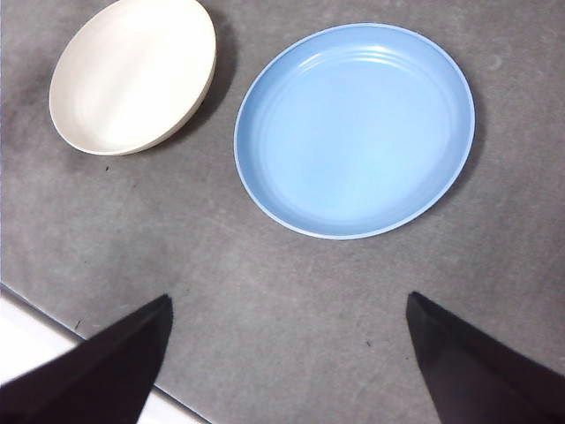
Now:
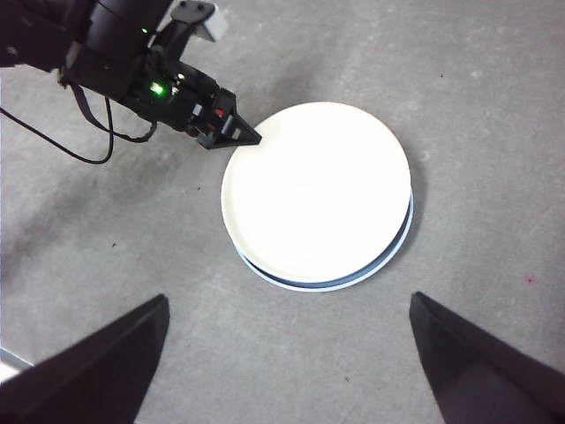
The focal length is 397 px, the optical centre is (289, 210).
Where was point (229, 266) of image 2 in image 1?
[236, 200]
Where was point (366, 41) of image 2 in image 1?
out of view
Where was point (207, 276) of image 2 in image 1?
[210, 211]
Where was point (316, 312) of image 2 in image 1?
[336, 261]
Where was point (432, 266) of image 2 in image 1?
[490, 212]
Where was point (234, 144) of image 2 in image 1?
moved
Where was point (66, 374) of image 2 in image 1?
on the gripper
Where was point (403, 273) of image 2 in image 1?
[451, 219]
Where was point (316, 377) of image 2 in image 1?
[331, 338]
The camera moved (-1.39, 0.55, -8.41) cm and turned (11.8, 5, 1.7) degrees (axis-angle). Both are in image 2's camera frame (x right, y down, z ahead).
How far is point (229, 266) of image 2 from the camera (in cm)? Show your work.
Same point in image 1: (236, 200)
Lens distortion: small
Corrected for the turn = (236, 200) rotated by (-11.8, -5, -1.7) degrees = (200, 285)
Shift in x = 200 - 229 = -29 px
Pixels from centre = 200 - 289 = -89 px
Depth = (focal length × move right - pixels from centre × move ahead) / shift = (397 × (-1.39) - (-89) × (-8.41)) / (-29) = (-551.83 - 748.49) / (-29) = -1300.32 / (-29) = 44.8 cm
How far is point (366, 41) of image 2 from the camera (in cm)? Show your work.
Same point in image 1: out of view, so can't triangulate
Depth ≈ 57.2 cm
